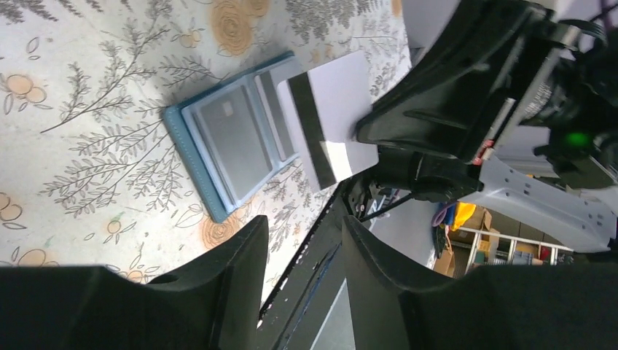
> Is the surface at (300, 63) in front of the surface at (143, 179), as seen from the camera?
Nope
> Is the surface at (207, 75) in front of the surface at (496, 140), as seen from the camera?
Nope
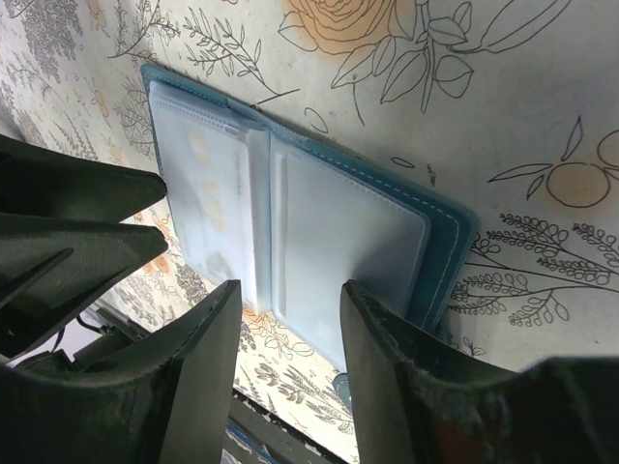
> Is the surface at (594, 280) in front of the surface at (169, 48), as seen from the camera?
Yep
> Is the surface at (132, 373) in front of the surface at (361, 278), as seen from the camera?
Yep
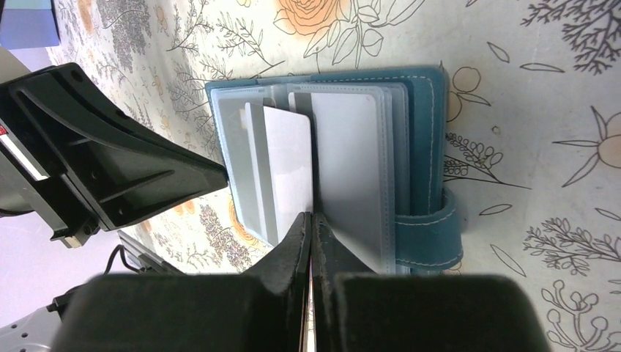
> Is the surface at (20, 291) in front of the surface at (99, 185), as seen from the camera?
Nope
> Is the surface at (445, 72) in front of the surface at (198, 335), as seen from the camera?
Nope
